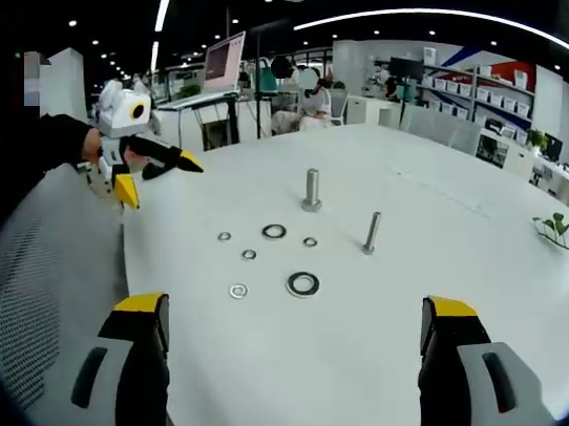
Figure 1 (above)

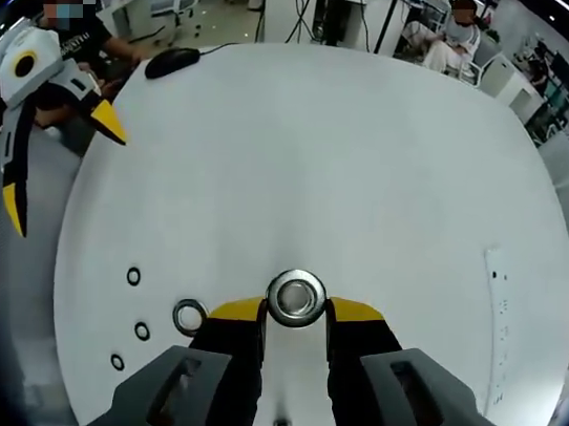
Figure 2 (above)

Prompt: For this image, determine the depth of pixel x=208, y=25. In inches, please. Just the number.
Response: 74.0

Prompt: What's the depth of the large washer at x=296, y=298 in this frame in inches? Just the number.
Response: 5.1

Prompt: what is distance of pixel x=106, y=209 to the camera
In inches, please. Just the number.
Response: 7.9

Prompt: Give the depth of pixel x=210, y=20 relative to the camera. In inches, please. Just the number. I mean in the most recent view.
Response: 77.6

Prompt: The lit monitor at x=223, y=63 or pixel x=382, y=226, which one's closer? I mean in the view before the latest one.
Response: pixel x=382, y=226

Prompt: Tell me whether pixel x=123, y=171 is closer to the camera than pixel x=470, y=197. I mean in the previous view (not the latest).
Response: yep

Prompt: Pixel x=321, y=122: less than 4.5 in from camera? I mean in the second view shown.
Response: nope

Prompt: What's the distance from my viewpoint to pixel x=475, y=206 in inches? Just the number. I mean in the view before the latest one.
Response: 14.1

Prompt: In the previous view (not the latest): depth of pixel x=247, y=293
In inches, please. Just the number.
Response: 9.0

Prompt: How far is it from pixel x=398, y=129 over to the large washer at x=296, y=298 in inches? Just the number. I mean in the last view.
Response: 10.5

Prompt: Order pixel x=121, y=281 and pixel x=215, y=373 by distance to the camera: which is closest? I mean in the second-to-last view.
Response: pixel x=215, y=373

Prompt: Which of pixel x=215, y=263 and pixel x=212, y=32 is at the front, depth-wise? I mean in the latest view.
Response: pixel x=215, y=263

